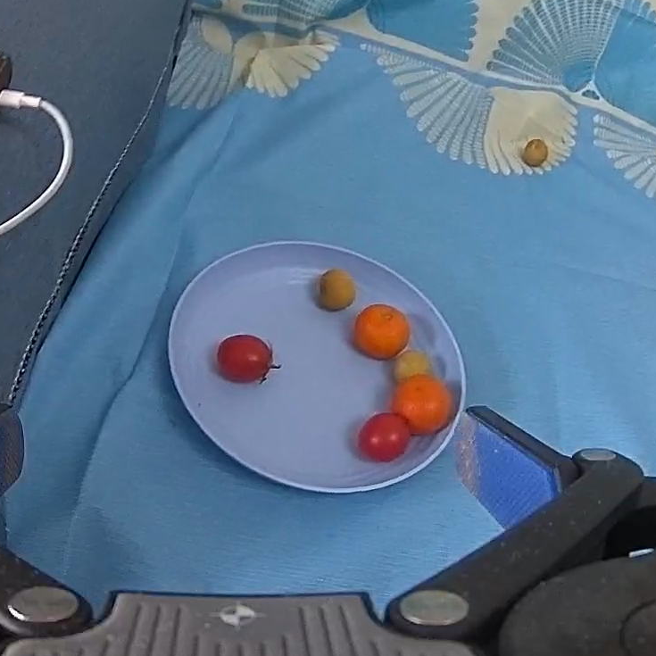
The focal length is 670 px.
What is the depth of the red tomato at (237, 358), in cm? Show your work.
Actual size ≈ 3.3 cm
Edges: (217, 358), (272, 358)
Apparent size = 272 - 217 = 55 px
Distance = focal length · actual size / apparent size = 670 · 3.3 / 55 = 40.2 cm
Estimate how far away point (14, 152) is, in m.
0.324
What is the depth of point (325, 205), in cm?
53.6
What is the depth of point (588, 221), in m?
0.579
